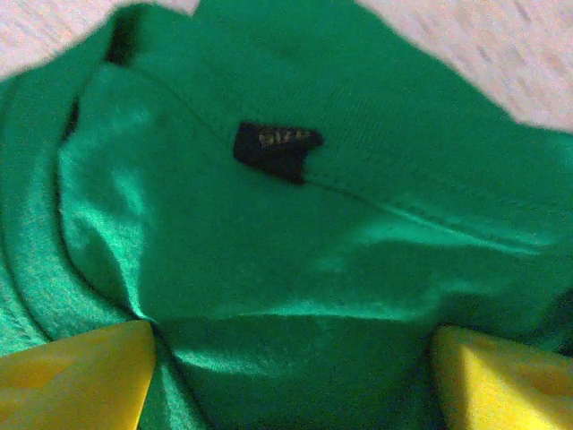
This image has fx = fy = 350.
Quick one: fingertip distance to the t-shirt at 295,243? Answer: 1.1 inches
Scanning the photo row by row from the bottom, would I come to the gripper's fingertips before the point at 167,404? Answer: no
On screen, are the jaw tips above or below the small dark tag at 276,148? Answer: below
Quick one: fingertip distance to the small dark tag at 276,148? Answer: 2.0 inches
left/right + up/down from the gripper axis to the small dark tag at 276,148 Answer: 0.2 inches left, 1.8 inches up
